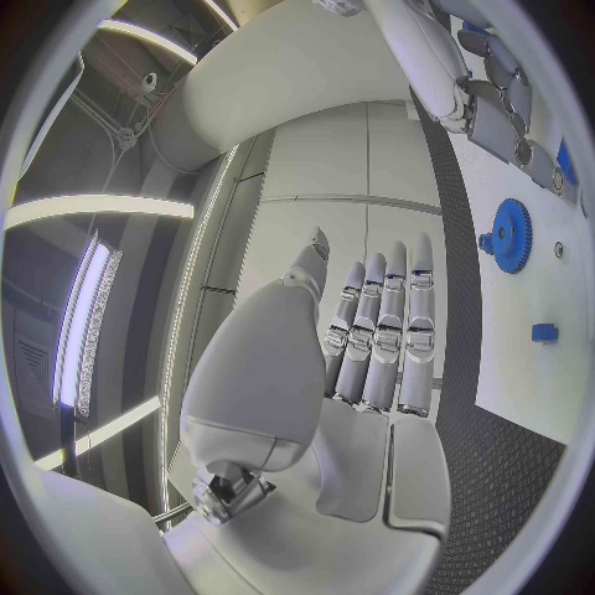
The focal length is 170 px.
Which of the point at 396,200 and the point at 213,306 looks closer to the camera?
the point at 396,200

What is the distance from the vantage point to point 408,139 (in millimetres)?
862

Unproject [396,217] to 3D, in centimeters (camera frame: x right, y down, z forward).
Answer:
(55.7, -39.1, 85.2)

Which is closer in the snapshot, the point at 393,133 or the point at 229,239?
the point at 393,133

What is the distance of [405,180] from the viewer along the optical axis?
84.7 cm

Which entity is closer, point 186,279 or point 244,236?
point 186,279

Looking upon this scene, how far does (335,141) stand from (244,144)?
4.757 ft

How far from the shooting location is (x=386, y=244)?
849 millimetres

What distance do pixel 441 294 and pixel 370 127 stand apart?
110.7cm

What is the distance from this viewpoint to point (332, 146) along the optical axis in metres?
1.067

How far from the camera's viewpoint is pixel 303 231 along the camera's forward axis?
1054mm

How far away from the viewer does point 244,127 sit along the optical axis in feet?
3.795

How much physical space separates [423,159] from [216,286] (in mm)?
2007

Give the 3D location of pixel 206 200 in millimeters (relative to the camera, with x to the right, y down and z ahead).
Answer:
(-911, -779, 1372)

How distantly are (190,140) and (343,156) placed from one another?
4.605 ft

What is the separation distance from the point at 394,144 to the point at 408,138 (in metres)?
0.132

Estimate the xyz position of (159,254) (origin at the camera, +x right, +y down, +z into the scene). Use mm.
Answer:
(-1322, -346, 1229)

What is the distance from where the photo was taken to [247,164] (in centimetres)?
183.2

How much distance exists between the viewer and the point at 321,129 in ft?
3.708

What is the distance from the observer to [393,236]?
2.756 ft

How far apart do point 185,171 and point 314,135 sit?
4.702ft
